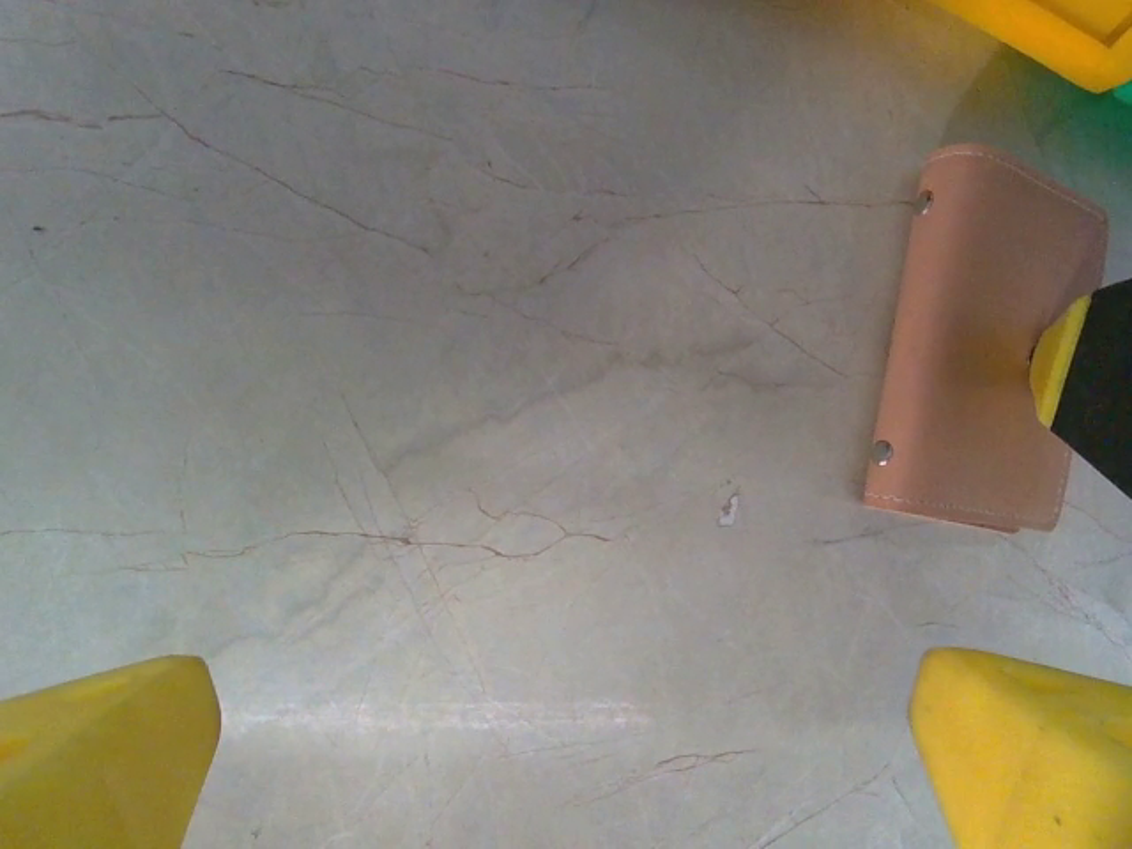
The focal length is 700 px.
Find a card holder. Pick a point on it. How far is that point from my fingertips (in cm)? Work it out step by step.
Where the fingertips would meet: at (561, 689), depth ≈ 9.3 cm
Card holder: at (1009, 246), depth ≈ 20.0 cm
Ahead = object depth - fingertip depth = 20.0 - 9.3 = 10.7 cm
Right of the fingertips ≈ 13.1 cm
Down from the fingertips ≈ -8.8 cm
Straight-line distance = sqrt(ahead^2 + right^2 + down^2) = sqrt(10.7^2 + 13.1^2 + (-8.8)^2) = 19.1 cm
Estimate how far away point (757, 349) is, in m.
0.19
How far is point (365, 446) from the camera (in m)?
0.16
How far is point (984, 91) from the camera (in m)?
0.22
